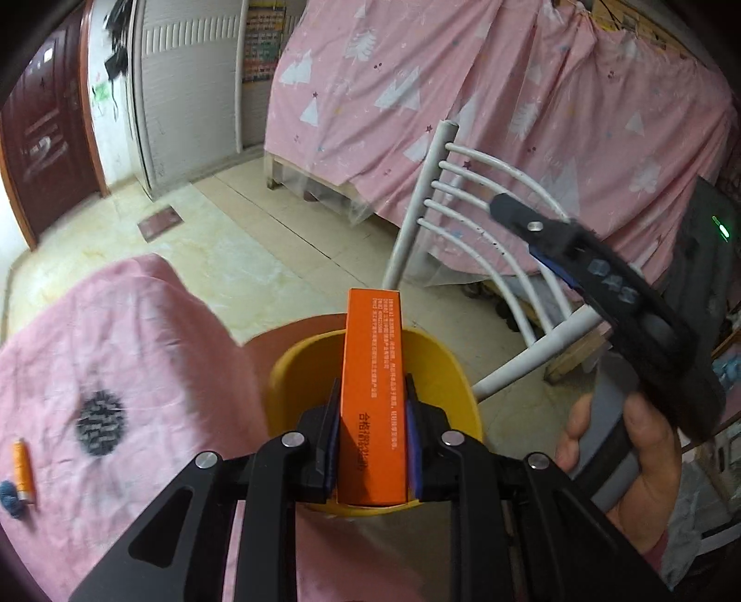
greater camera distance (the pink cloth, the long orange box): The pink cloth
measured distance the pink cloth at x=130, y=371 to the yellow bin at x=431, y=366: 333 millimetres
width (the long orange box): 23 millimetres
